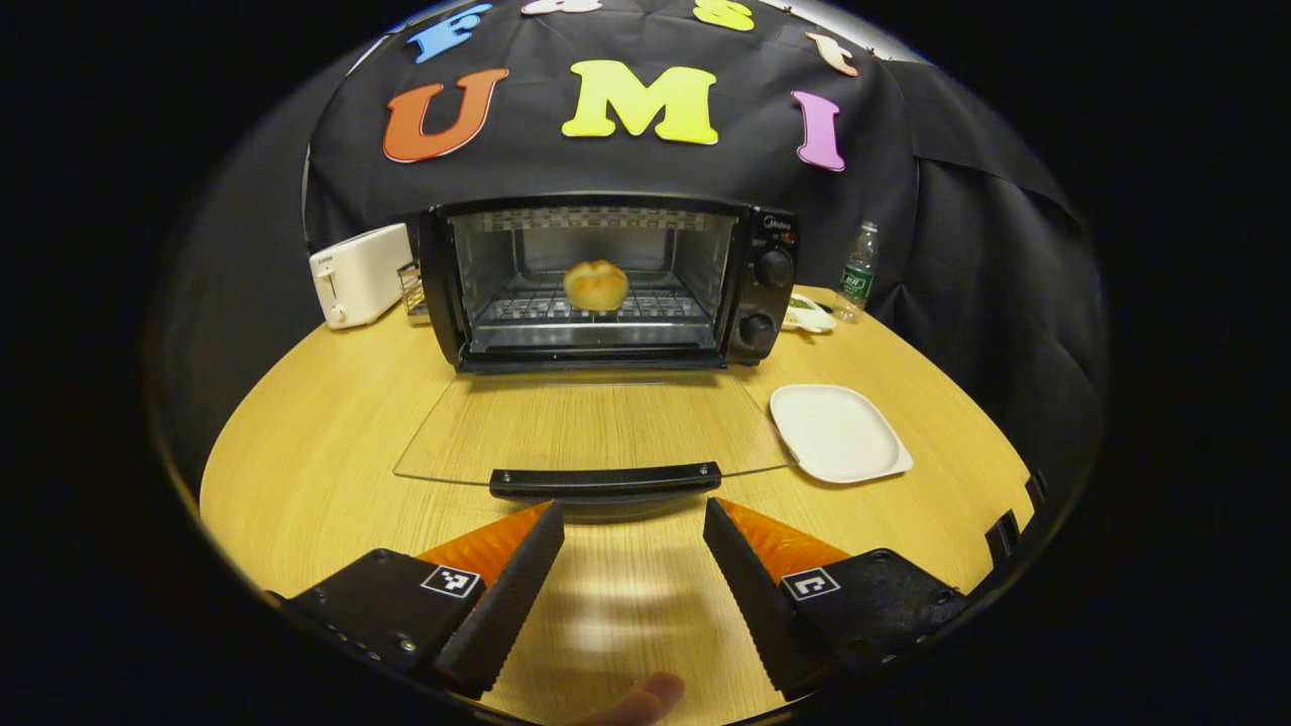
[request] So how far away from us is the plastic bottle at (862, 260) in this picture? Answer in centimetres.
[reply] 40.4 centimetres
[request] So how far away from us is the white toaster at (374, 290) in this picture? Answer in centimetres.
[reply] 35.5 centimetres
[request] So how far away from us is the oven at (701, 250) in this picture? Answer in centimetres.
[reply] 31.8 centimetres
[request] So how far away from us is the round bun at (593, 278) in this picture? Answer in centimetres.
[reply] 29.8 centimetres
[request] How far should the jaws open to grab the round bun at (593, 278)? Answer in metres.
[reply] 0.063 metres
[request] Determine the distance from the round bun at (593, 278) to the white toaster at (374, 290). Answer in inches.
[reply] 14.6 inches
